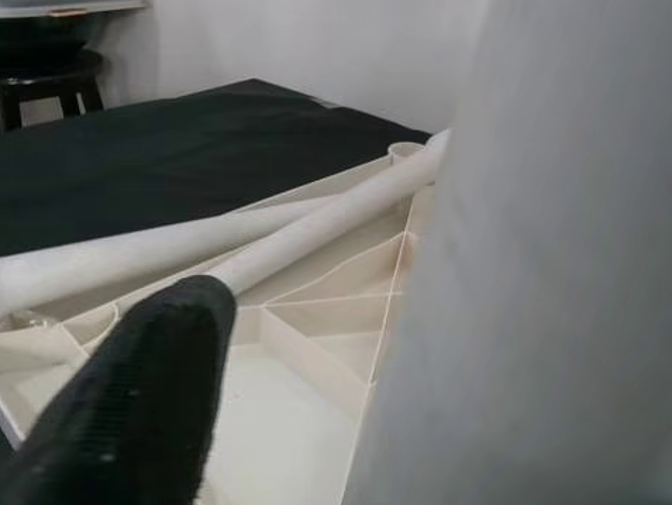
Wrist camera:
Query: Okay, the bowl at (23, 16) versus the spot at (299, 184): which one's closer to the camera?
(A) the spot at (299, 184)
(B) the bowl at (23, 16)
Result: A
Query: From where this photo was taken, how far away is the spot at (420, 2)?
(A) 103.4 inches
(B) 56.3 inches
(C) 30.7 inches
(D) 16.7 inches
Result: C
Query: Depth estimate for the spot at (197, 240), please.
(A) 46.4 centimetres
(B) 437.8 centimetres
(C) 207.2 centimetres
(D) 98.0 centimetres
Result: A
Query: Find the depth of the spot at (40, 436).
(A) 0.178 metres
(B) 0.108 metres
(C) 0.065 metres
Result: C
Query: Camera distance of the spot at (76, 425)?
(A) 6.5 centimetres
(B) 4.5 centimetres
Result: A
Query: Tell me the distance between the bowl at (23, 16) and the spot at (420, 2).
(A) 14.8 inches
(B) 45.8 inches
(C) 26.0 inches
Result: C
